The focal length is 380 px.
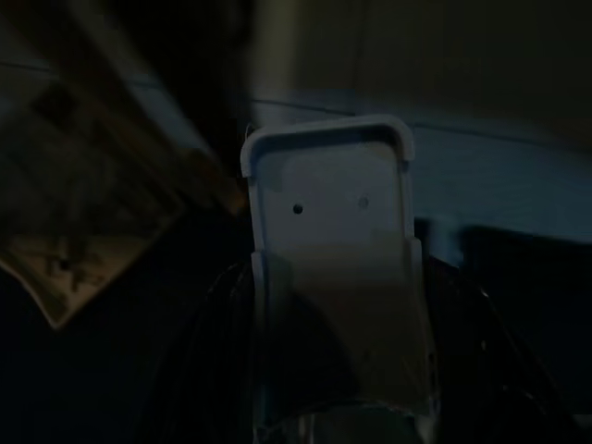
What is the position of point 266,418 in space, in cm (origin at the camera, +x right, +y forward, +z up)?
(-0.8, 8.6, -4.5)

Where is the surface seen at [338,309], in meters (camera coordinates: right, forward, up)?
(0.010, 0.099, -0.023)

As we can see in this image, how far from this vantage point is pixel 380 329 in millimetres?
95

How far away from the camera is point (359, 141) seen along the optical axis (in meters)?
0.105

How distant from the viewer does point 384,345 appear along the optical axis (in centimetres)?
9.3

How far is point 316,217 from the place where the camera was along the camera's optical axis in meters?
0.104

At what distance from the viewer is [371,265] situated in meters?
0.101

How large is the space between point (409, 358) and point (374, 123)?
0.200 feet

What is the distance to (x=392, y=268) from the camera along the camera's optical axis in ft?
0.325

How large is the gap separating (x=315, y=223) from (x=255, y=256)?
0.74 inches

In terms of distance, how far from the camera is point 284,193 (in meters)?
0.105

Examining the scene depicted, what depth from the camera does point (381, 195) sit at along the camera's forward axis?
0.103 metres

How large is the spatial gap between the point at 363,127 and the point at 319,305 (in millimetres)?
50

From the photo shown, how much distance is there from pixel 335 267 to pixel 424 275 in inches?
0.91

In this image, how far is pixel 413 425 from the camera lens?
88 millimetres

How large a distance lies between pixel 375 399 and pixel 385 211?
4.7cm

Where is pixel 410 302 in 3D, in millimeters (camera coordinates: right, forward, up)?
(27, 95, -21)
